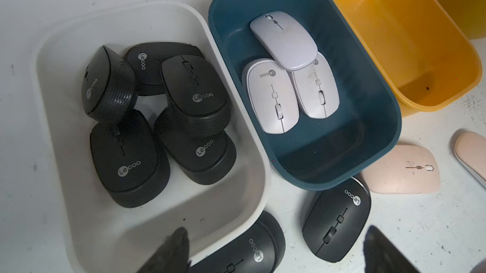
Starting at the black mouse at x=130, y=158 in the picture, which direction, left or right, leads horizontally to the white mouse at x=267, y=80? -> right
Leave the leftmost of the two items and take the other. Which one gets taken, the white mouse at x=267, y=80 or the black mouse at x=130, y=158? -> the white mouse
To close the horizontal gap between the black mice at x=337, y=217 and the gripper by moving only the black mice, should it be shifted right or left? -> left
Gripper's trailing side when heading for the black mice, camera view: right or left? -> left
